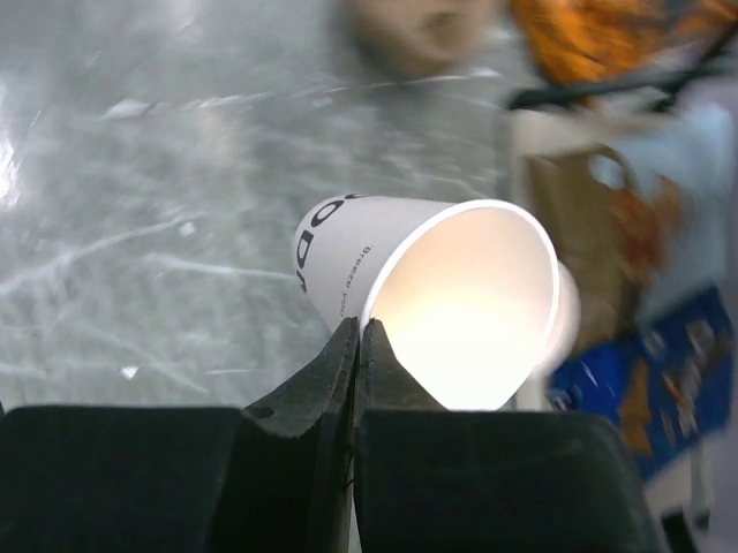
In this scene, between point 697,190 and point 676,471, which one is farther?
point 676,471

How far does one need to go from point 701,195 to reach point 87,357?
568mm

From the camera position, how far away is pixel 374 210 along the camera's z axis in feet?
0.593

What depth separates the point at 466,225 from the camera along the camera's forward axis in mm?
179

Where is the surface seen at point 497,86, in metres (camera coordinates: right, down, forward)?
(0.112, -0.175, 0.422)

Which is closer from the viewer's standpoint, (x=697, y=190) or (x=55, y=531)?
(x=55, y=531)

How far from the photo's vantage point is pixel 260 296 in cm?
34.4

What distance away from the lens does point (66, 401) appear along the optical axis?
296 millimetres

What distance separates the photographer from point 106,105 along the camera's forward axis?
0.965ft

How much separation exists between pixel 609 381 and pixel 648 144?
23.0 centimetres

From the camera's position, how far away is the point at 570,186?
390 millimetres

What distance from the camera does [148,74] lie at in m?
0.303

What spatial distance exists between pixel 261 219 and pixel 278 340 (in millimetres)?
94

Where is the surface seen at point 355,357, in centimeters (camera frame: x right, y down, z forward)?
(-0.5, 2.1, 11.3)

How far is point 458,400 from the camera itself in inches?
7.20

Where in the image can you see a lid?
(566, 317)

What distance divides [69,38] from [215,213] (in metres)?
0.138

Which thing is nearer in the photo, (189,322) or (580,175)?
(189,322)
